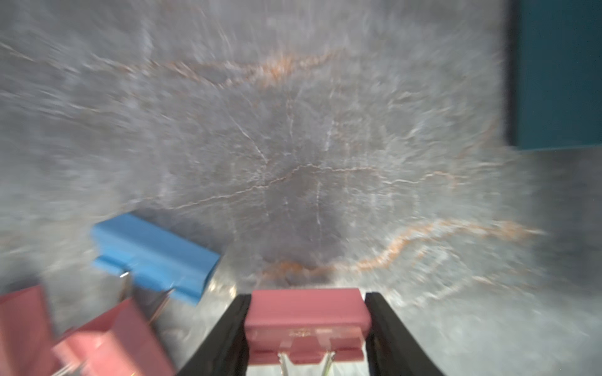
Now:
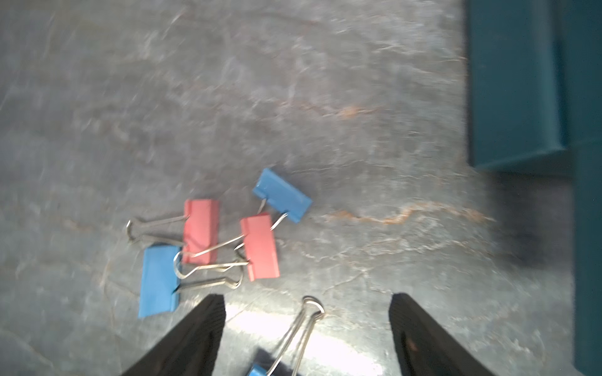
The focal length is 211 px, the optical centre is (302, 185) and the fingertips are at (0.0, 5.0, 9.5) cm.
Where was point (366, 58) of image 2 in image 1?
out of view
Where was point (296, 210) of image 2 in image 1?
[189, 281]
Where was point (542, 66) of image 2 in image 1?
out of view
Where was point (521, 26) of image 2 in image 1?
out of view
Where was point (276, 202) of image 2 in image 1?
[150, 274]
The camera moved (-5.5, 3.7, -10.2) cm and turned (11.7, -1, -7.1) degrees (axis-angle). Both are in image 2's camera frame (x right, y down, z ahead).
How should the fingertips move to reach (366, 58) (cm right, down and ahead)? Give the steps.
In image 1: out of view, so can't triangulate
Depth by eye ≈ 22.9 cm
Right of the camera ≈ 6.9 cm
Down from the camera ≈ -12.9 cm
From the fingertips = (right, down, depth) - fingertips = (6.9, -12.9, 22.9) - (0.0, 5.0, 9.5) = (6.9, -17.9, 13.4) cm
If I closed now, would that point be between the fingertips? no
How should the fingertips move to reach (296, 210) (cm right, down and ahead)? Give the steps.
In image 1: (189, 281)
Lens distortion: small
Without the rotation = (189, 281) rotated by (-11.7, 1, 7.1) degrees = (166, 321)
Shift in x = 166 - 296 = -130 px
Pixels from centre = 166 - 302 = -136 px
Depth = (focal length × move right - pixels from centre × move ahead) / shift = (211 × (-5.5) - (-136) × (-10.2)) / (-130) = (-1160.5 - 1387.2) / (-130) = -2547.7 / (-130) = 19.6 cm
Right of the camera = (x - centre x) × depth / focal length = (296 - 302) × 19.6 / 211 = -0.6 cm
Down from the camera = (y - centre y) × depth / focal length = (210 - 185) × 19.6 / 211 = 2.3 cm
From the fingertips = (right, down, depth) - fingertips = (-0.6, 2.3, 19.6) - (0.0, 5.0, 9.5) = (-0.6, -2.7, 10.1) cm
If I closed now, would that point be between the fingertips? no
